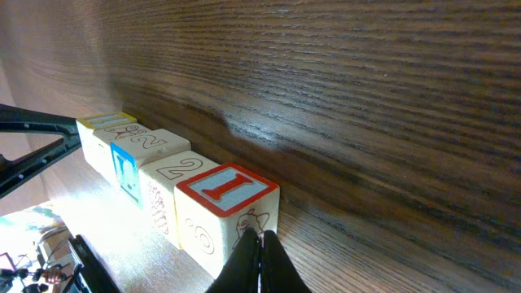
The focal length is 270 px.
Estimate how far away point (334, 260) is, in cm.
9.6
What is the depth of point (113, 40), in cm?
17.8
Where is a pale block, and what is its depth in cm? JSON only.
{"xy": [226, 198], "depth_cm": 9.6}
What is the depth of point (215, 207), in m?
0.091
